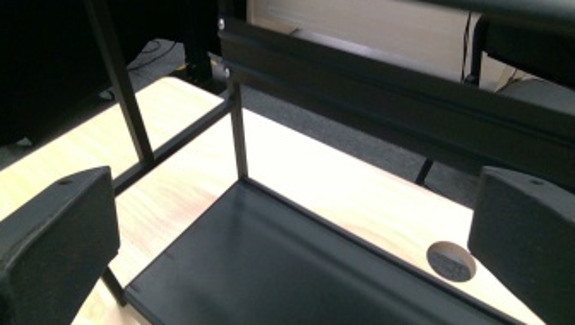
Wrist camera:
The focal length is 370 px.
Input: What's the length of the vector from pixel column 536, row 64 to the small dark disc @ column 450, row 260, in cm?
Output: 57.9
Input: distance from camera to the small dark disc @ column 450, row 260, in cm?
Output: 39.1
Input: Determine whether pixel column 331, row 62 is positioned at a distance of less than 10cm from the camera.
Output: no
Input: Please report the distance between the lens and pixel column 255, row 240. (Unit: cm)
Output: 38.8
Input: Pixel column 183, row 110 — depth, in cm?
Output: 57.0
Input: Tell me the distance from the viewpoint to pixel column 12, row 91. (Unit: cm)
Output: 115.4
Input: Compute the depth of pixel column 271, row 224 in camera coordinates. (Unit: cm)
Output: 40.4
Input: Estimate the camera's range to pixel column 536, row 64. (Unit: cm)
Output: 76.7
